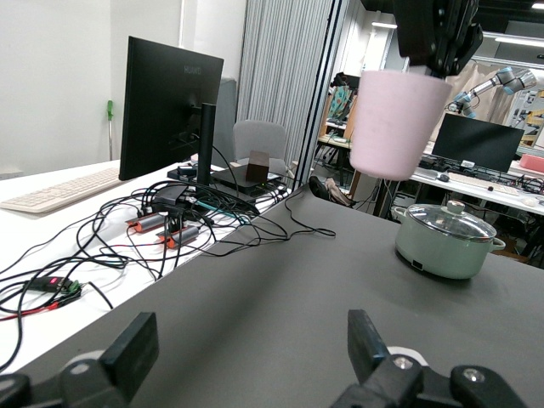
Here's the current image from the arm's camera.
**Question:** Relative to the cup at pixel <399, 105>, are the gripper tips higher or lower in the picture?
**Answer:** Lower

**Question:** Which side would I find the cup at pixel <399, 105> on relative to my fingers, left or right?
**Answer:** Right

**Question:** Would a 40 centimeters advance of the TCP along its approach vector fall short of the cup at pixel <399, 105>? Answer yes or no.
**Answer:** No

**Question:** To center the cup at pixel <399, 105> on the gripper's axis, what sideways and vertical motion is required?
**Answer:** 14.0 centimeters right and 15.2 centimeters up

